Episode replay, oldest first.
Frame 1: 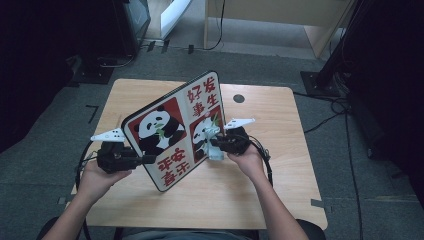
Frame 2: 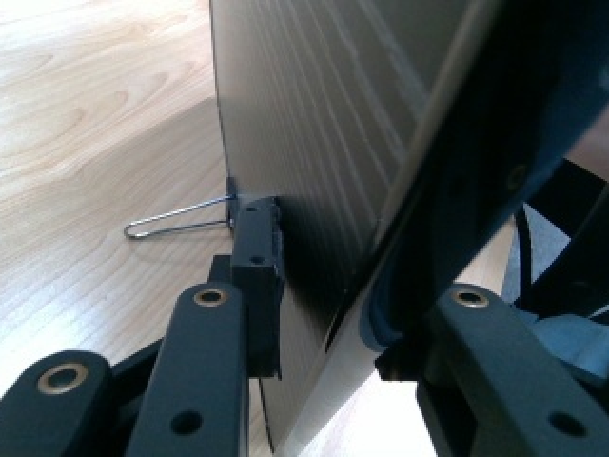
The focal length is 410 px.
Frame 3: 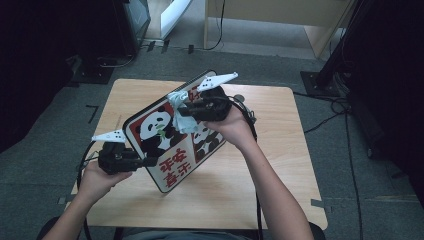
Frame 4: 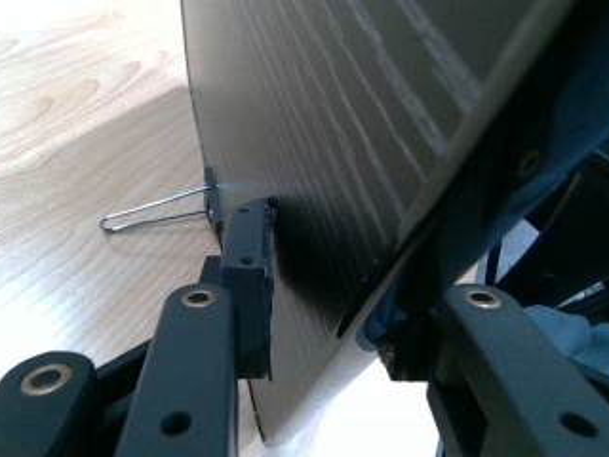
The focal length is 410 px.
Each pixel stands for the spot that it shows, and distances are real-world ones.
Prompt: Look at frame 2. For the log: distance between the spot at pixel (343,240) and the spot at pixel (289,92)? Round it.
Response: ~4cm

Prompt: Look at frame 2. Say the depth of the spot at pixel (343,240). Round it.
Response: 7cm, roughly.

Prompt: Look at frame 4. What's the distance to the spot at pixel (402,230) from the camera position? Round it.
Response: I'd estimate 6cm.

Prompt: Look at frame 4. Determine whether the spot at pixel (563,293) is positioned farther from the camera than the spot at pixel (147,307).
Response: Yes.

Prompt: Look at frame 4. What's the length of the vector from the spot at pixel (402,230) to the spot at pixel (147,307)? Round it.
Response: About 20cm.

